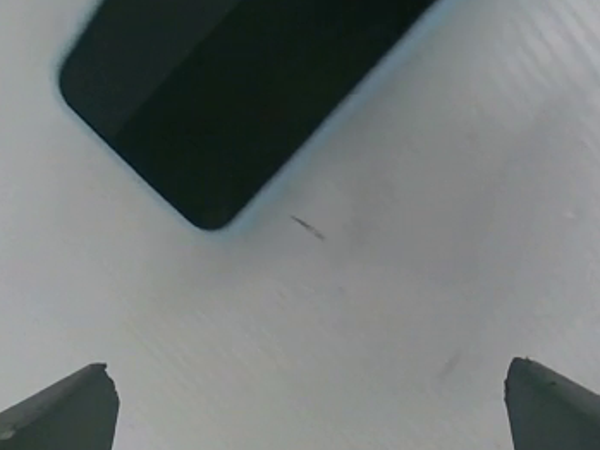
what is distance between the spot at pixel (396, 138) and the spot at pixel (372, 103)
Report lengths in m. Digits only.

0.013

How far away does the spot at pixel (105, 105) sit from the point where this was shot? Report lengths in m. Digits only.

0.233

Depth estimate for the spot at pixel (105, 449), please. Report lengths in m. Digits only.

0.139

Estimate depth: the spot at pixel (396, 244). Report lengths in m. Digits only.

0.224

